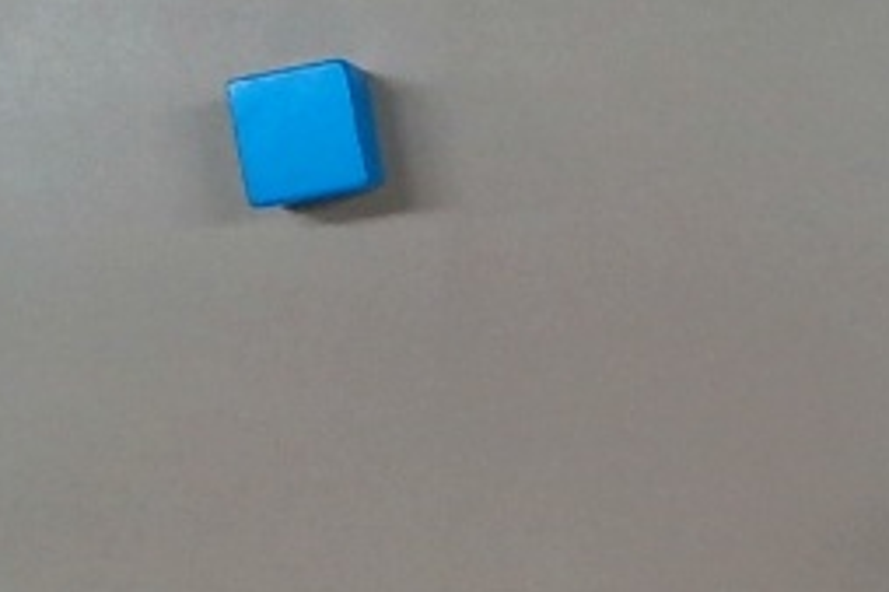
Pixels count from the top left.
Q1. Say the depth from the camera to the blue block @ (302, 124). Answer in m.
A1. 0.524 m or so.

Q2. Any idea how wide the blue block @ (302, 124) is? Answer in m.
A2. About 0.052 m across.

